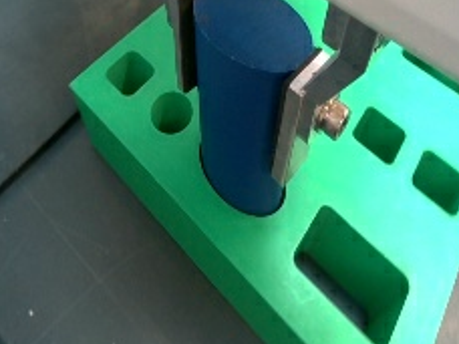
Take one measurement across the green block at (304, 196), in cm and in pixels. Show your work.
Physical size ≈ 18.8 cm
Edges: (212, 279), (438, 79)
Size in pixels = √((438 - 212)² + (279 - 79)²) = 302 px
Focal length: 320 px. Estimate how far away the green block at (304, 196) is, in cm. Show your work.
Depth = focal length × physical size / size in pixels = 320 × 18.8 / 302 = 19.9 cm
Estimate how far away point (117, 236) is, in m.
0.217
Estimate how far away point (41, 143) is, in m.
0.238
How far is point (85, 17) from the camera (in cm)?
25.2
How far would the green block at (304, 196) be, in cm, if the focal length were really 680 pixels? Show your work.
Depth = focal length × physical size / size in pixels = 680 × 18.8 / 302 = 42.3 cm
